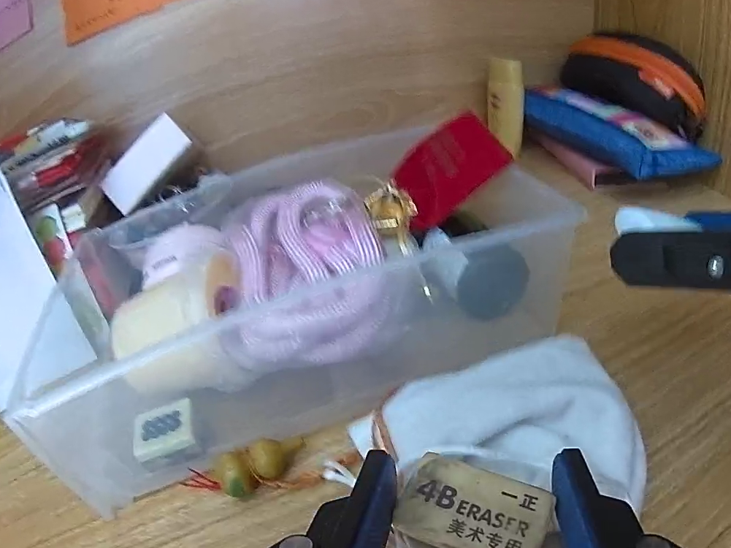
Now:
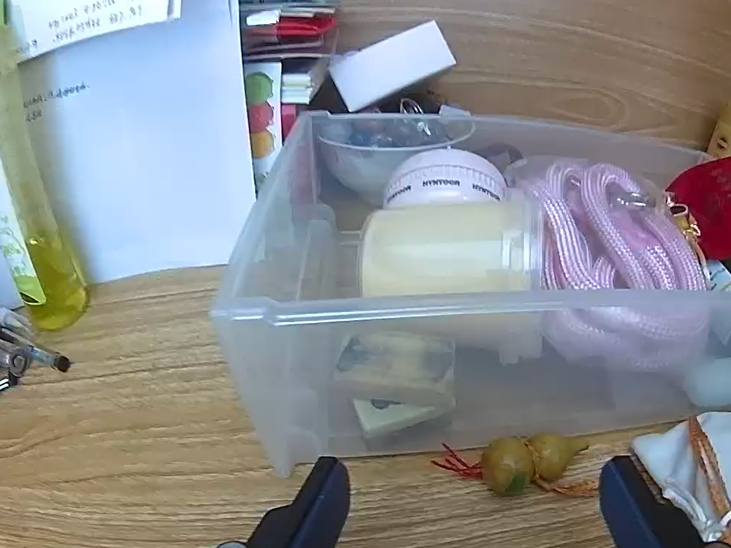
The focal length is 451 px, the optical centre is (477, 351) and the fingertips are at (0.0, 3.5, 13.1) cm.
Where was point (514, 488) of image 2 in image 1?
[239, 492]
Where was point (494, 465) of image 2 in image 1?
[222, 478]
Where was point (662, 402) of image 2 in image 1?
[376, 383]
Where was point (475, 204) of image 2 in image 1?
[179, 272]
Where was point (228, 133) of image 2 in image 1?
[34, 272]
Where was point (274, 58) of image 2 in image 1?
[50, 201]
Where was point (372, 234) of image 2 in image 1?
[115, 322]
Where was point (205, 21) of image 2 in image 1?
out of view
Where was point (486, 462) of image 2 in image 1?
[218, 475]
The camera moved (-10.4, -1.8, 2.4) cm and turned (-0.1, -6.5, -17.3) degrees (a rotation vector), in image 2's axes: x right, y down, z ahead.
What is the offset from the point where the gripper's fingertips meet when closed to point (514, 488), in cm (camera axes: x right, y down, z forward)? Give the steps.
In image 1: (239, 492)
Lens distortion: too large to triangulate
Depth by eye ≈ 14.6 cm
Right of the camera ≈ 1.2 cm
Down from the camera ≈ 4.6 cm
From the fingertips = (right, down, depth) − fingertips = (1.2, 4.6, 14.6) − (0.0, 3.5, 13.1) = (1.2, 1.1, 1.5) cm
Would closing now pinch that exact spot? maybe
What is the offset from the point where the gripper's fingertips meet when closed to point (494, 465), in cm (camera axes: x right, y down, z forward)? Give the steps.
In image 1: (222, 478)
Lens distortion: too large to triangulate
Depth by eye ≈ 14.7 cm
Right of the camera = (x − centre x) × depth ÷ focal length = (494 − 477) × 14.7 ÷ 451 = 0.6 cm
Down from the camera = (y − centre y) × depth ÷ focal length = (465 − 351) × 14.7 ÷ 451 = 3.7 cm
From the fingertips = (right, down, depth) − fingertips = (0.6, 3.7, 14.7) − (0.0, 3.5, 13.1) = (0.6, 0.2, 1.6) cm
Would closing now pinch that exact spot? maybe
